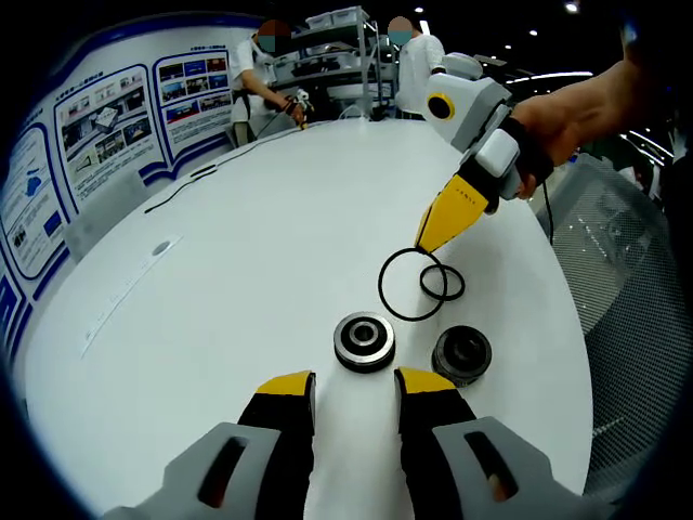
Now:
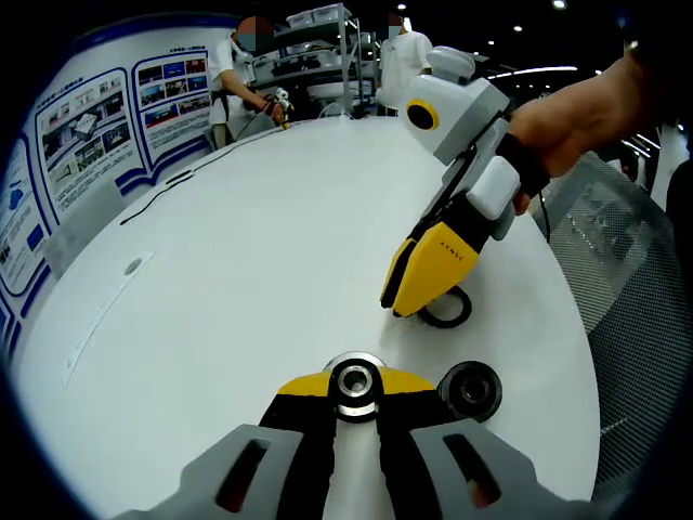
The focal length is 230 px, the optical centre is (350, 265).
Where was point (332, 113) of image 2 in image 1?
[352, 114]
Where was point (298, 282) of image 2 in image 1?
[317, 259]
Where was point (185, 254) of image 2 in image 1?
[213, 236]
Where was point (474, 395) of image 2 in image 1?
[466, 352]
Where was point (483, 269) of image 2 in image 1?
[483, 255]
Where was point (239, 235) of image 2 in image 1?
[265, 221]
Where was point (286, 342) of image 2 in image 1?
[304, 307]
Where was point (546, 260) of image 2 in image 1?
[545, 252]
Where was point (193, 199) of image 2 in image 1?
[218, 191]
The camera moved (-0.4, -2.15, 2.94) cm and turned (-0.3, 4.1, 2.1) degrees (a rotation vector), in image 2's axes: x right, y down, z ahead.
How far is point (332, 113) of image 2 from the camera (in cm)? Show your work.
Match in image 1: (352, 114)
Lens distortion: too large to triangulate
Depth ≈ 145.2 cm
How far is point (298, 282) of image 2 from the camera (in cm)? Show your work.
Match in image 1: (317, 259)
Lens distortion: small
Without the rotation = (317, 259) rotated by (0.3, -4.1, -2.1) degrees = (300, 259)
Parallax in y = 259 − 282 = -23 px
Pixels from centre = 259 − 265 = -6 px
Depth = (focal length × move down − pixels from centre × move ahead) / parallax = (230 × (-2.15) − (-6) × 2.94) / (-23) = (-494.5 − (-17.64)) / (-23) = -476.86 / (-23) = 20.7 cm
